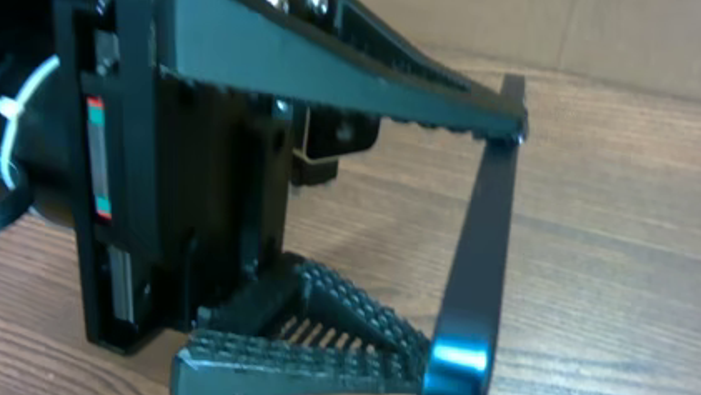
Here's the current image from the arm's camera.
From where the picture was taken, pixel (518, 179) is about forty-four centimetres away.
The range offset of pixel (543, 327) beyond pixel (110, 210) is twenty-three centimetres.
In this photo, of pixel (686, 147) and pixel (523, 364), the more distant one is pixel (686, 147).
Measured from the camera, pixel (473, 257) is eight centimetres away.
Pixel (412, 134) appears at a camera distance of forty-eight centimetres.
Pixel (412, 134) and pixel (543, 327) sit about twenty centimetres from each other.
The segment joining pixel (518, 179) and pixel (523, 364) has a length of sixteen centimetres.
